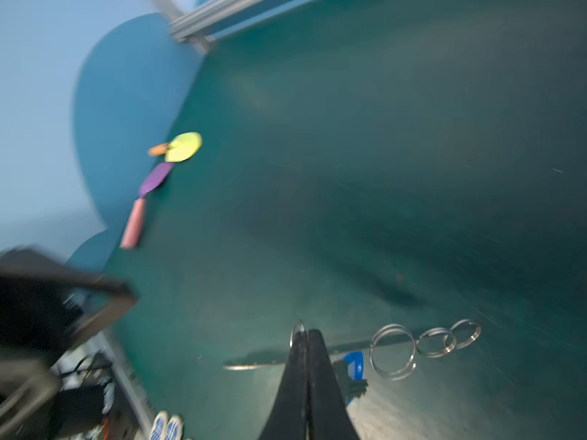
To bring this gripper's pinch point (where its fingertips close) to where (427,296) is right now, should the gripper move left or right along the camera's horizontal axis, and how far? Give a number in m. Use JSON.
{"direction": "right", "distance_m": 0.118}

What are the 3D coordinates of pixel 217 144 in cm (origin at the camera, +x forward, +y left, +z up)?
(51.1, 15.7, 14.9)

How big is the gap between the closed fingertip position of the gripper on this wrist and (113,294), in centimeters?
12.4

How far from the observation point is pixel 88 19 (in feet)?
1.781

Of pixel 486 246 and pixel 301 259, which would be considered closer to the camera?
pixel 486 246

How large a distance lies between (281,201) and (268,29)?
0.423 metres

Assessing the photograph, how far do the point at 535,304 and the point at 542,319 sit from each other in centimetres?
1.0

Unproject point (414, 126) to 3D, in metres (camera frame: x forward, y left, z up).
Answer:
(0.273, -0.141, 0.102)

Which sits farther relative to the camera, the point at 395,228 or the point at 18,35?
the point at 18,35

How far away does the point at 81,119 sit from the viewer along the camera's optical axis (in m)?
0.575

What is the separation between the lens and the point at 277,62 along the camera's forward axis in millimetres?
474

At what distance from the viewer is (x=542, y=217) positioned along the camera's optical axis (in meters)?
0.190

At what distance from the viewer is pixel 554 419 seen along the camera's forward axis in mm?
164

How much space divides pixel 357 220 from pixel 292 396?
23.2 cm

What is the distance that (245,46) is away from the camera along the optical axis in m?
0.574

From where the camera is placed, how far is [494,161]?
0.218 meters

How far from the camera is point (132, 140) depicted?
0.649 metres

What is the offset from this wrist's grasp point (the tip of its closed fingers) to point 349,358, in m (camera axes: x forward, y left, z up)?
(0.145, -0.051, -0.080)

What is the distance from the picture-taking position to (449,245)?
22.3 centimetres

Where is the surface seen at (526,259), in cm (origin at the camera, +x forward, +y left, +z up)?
(18.9, -18.5, -2.9)

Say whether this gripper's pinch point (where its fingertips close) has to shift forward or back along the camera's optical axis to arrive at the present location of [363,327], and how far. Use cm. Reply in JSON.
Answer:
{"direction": "forward", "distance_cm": 15.0}

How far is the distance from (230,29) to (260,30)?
0.419 feet

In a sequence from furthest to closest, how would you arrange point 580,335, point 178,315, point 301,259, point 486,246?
point 178,315
point 301,259
point 486,246
point 580,335

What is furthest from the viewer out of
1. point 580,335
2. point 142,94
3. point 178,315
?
point 142,94

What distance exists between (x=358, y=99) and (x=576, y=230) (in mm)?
258

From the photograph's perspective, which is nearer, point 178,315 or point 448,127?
point 448,127

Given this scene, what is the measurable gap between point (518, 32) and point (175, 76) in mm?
752
